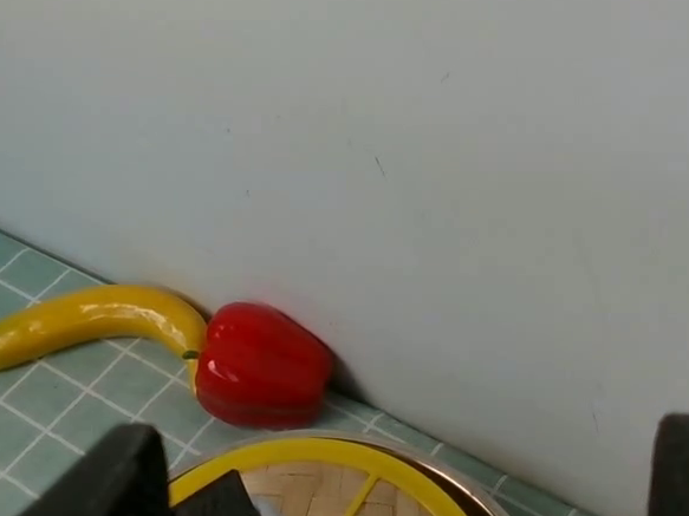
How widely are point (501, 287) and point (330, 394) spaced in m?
0.229

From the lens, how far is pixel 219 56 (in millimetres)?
582

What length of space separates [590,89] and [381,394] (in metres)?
0.336

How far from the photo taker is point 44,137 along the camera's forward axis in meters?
0.763

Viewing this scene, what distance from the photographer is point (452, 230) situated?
1.854 ft

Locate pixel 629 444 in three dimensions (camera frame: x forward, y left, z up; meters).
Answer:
(0.597, -0.158, -0.104)

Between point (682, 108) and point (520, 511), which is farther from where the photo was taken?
point (520, 511)

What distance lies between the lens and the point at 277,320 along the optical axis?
0.729 m

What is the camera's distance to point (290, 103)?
0.573m

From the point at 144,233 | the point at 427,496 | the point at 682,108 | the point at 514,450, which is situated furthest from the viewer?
the point at 144,233

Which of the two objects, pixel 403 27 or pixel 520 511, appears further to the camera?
pixel 520 511

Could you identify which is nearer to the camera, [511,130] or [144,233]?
[511,130]

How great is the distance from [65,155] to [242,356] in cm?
19.8

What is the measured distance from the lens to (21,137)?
2.572 feet

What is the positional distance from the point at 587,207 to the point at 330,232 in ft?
0.602

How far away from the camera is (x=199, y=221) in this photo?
715 mm

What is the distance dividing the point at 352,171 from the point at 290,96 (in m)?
0.053

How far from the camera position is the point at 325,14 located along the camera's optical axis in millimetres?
511

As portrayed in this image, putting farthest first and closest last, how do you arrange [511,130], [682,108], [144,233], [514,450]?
[144,233] → [514,450] → [511,130] → [682,108]

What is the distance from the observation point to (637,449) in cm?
59.6

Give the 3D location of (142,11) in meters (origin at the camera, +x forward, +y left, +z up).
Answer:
(0.596, 0.113, 0.138)

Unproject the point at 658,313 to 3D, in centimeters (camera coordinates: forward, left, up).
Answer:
(51.3, -15.1, -2.7)

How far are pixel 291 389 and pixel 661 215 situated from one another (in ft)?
1.056
